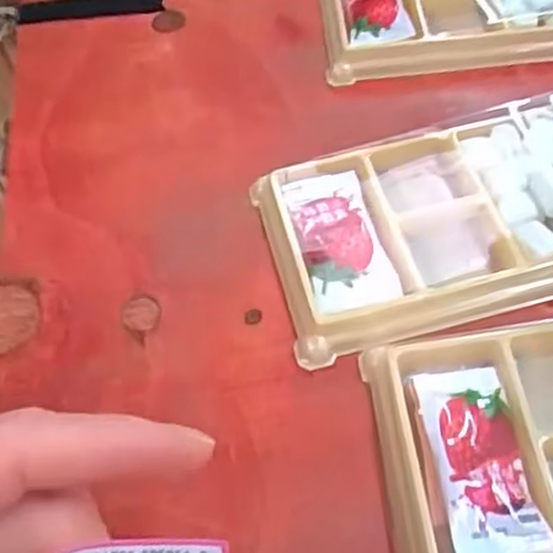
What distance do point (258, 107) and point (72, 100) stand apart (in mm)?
84

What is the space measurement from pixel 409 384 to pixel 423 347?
1.2 centimetres

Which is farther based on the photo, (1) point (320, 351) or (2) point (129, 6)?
(2) point (129, 6)

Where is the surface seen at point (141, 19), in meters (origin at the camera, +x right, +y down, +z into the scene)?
(-0.063, -0.119, 0.364)

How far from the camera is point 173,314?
0.265 m

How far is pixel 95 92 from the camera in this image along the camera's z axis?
339mm

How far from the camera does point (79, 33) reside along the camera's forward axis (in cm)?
36.6

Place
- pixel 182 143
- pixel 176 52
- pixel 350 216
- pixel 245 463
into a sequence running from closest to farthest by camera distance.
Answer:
pixel 245 463
pixel 350 216
pixel 182 143
pixel 176 52

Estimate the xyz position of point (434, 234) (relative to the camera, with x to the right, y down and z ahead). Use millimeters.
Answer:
(54, -14, 267)

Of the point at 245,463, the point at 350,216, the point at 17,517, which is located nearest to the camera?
the point at 17,517

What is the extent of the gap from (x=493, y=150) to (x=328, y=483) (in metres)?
0.132

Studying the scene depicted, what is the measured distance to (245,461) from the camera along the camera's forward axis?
240 mm

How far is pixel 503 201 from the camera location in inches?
10.43

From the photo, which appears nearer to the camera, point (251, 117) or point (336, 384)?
point (336, 384)

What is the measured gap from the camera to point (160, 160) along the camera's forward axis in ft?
1.007

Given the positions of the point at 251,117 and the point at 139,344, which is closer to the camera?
the point at 139,344

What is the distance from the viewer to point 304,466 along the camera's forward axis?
9.20 inches

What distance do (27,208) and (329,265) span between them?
0.123 meters

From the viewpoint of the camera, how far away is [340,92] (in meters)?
0.321

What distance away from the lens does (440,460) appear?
0.213 meters

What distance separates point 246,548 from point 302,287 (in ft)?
0.261

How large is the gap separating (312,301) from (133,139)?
0.112 meters

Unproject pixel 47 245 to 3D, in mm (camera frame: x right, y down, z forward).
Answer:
(-82, -11, 289)
